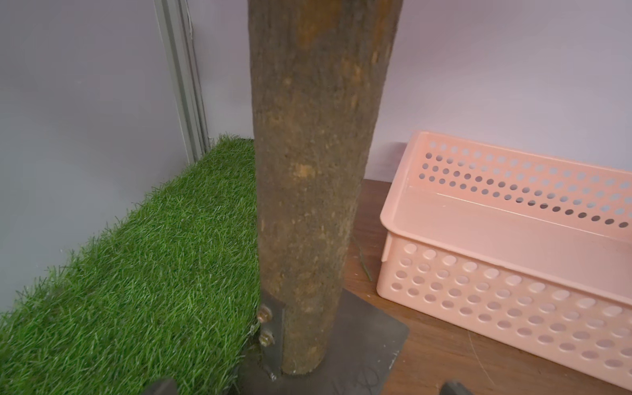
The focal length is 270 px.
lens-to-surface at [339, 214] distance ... 12 centimeters
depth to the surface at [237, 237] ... 28 centimeters
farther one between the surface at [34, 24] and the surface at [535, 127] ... the surface at [535, 127]
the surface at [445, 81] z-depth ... 42 centimeters
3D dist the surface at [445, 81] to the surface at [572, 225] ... 25 centimeters
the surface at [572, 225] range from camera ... 37 centimeters
